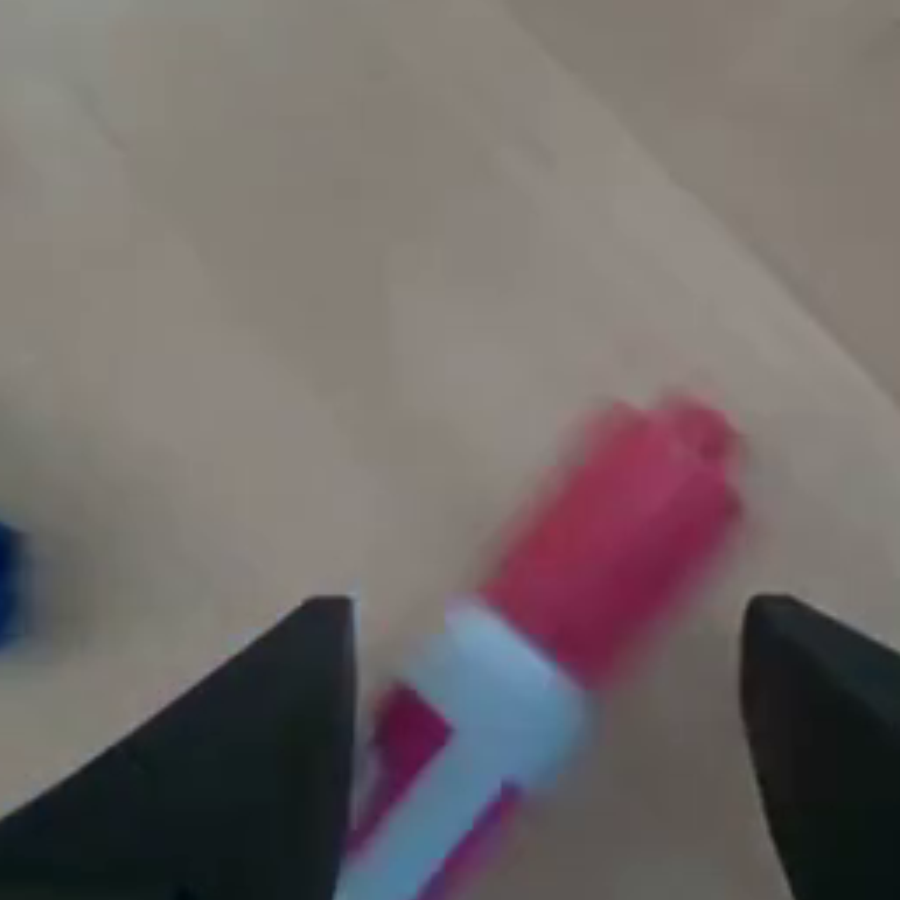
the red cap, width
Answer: 1.8 centimeters
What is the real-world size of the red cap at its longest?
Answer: 3.2 centimeters
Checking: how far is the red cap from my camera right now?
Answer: 11.8 centimeters
